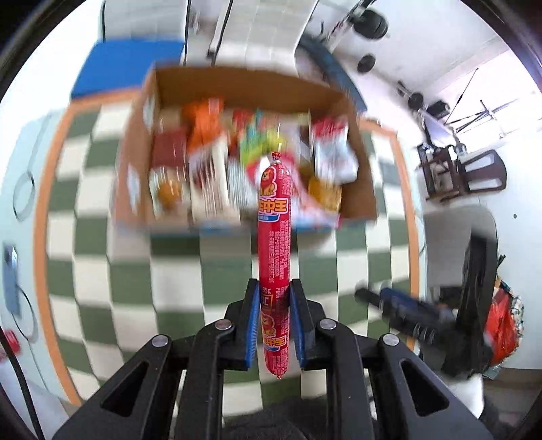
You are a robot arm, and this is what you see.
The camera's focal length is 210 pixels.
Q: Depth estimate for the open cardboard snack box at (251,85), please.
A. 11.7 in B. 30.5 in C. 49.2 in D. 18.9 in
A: A
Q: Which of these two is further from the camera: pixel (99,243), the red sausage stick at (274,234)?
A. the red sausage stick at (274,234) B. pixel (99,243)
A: B
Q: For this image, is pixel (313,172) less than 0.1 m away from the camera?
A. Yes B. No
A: B
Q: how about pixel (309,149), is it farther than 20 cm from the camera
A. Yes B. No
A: A
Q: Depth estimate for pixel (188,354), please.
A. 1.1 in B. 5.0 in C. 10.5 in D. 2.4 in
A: D
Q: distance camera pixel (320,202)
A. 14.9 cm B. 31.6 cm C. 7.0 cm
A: B
